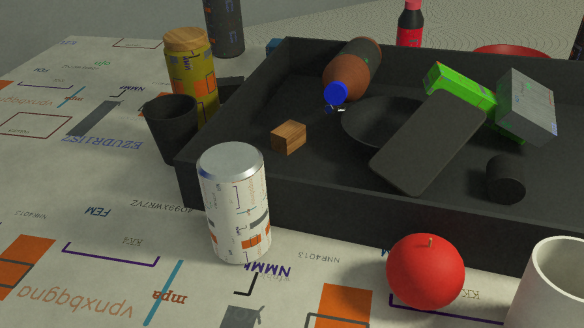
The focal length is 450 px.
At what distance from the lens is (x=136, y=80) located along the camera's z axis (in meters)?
0.87

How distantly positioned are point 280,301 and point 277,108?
38.5cm

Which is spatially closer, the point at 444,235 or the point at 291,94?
the point at 444,235

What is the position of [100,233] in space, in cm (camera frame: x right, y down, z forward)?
(-22.9, 8.4, 53.5)

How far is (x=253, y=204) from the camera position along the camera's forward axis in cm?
44.2

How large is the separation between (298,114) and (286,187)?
0.27m

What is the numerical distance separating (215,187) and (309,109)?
36.1cm

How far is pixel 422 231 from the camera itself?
46.2 cm

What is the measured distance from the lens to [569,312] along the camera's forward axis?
0.33 metres

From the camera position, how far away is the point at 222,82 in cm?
77.0

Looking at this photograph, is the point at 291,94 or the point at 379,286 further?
the point at 291,94

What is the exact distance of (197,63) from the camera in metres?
0.65

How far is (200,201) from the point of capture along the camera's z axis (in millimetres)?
550

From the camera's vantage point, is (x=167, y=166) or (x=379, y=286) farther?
(x=167, y=166)

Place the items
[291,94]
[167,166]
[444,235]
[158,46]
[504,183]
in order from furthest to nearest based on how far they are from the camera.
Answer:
[158,46] > [291,94] > [167,166] > [504,183] > [444,235]

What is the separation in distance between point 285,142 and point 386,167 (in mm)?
155

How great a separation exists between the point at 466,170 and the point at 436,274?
24.6 centimetres

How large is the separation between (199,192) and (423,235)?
26.6 centimetres

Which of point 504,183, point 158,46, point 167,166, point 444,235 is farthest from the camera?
point 158,46

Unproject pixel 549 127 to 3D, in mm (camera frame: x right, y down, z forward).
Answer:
(330, -46, 573)

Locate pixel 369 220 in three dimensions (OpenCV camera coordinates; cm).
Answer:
(8.3, 6.1, 47.8)

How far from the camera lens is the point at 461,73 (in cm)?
75.1

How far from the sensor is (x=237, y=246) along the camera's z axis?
0.47 m
